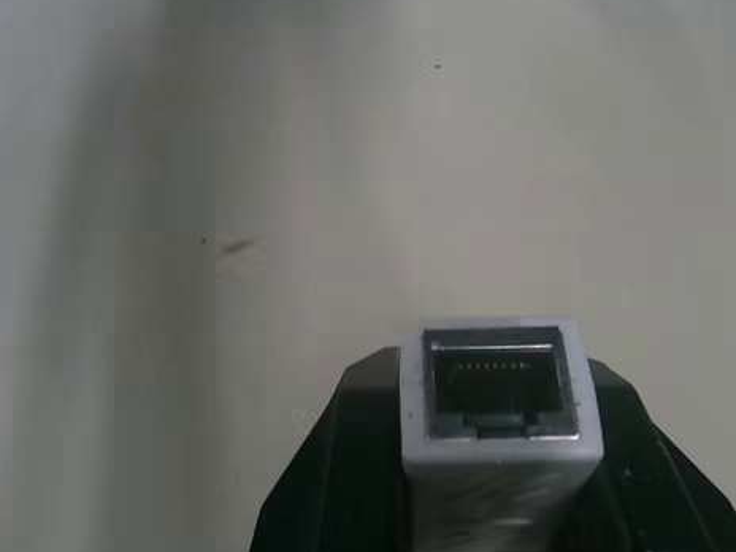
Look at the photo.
Query: Under 200 millimeters from the camera, the white coupler @ column 500, row 408? Write 1 for yes and 0 for no.
Result: 1
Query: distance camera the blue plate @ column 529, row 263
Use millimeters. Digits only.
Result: not in frame
Query: what is distance of the point at column 319, row 476 to the camera
Use millimeters. Digits only.
Result: 63
Query: Estimate the camera's range to the point at column 473, row 378. Use millimeters. Digits only.
Result: 70
